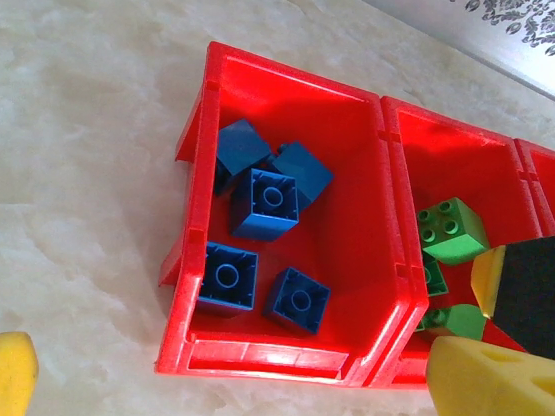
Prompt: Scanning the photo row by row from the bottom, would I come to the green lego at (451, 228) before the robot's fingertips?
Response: no

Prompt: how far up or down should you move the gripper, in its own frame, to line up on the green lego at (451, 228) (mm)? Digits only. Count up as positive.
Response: -57

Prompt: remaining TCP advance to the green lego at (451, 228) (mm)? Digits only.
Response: 169

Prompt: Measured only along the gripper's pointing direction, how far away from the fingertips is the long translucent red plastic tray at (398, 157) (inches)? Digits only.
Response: 6.4

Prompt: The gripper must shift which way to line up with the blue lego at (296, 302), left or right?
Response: right

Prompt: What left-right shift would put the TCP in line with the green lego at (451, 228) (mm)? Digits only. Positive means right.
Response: 152

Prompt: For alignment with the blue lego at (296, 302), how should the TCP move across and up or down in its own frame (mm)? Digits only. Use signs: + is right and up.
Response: 41, -89

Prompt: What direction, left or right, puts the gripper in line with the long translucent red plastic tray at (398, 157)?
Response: right

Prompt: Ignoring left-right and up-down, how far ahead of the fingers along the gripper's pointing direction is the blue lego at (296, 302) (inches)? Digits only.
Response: 5.1

